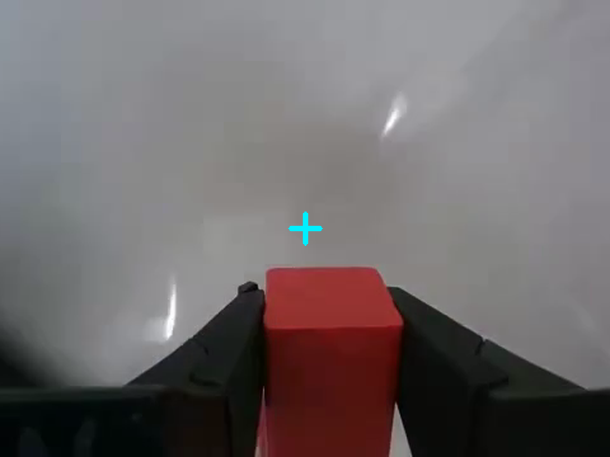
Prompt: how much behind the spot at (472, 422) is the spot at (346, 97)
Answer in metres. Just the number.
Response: 0.159

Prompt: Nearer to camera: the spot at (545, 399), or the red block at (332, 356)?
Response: spot at (545, 399)

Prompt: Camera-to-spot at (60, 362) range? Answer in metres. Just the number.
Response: 0.256

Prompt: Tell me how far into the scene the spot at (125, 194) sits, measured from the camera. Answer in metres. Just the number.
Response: 0.231

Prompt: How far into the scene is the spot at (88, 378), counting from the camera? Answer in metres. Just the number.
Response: 0.259

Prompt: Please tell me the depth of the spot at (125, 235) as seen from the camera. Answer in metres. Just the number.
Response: 0.236

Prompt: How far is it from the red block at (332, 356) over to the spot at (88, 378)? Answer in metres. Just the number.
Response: 0.241

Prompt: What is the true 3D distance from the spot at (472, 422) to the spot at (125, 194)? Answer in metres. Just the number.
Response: 0.217

